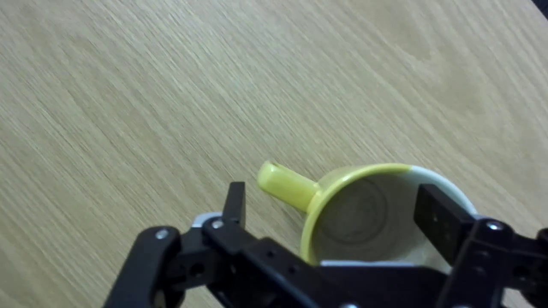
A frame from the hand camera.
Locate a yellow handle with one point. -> (289, 185)
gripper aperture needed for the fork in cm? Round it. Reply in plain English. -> No fork in view, so I can't say.
